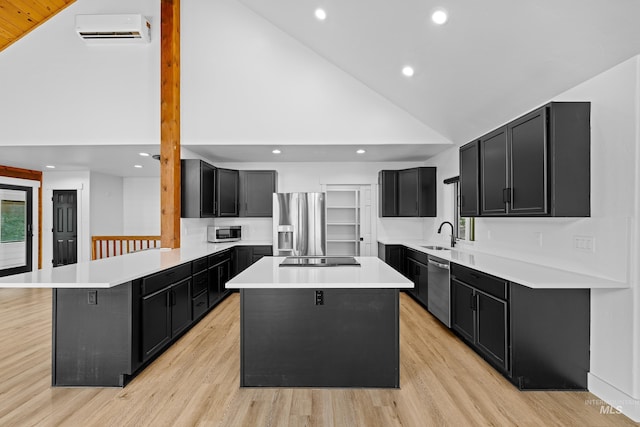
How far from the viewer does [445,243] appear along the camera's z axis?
5.38 m

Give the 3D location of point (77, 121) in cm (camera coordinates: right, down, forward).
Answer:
(-332, -126, 484)

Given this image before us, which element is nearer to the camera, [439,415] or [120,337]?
[439,415]

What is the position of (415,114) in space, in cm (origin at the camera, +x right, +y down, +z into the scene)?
(129, -134, 476)

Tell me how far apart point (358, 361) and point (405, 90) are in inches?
125

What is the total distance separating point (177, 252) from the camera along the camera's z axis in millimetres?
4363

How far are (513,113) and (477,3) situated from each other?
4.50 ft

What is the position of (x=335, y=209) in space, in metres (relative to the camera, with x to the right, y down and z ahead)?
(0.29, -0.07, 6.59)

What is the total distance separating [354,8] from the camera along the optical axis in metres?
3.42

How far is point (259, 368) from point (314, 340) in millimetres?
465

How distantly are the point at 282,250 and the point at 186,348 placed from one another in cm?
253

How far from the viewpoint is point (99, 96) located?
483cm

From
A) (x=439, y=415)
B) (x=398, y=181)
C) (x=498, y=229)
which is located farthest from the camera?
(x=398, y=181)

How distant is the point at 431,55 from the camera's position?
11.0 feet

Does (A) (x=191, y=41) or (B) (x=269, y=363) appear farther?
(A) (x=191, y=41)

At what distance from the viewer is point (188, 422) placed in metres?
2.22

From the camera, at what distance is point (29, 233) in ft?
24.0

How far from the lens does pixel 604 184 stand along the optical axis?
2461mm

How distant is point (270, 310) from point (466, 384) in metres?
1.61

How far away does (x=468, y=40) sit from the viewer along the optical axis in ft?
9.49

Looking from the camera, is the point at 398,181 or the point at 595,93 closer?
the point at 595,93

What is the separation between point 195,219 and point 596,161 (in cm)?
495

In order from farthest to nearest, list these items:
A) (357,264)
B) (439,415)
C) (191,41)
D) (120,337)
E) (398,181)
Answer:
(398,181), (191,41), (357,264), (120,337), (439,415)
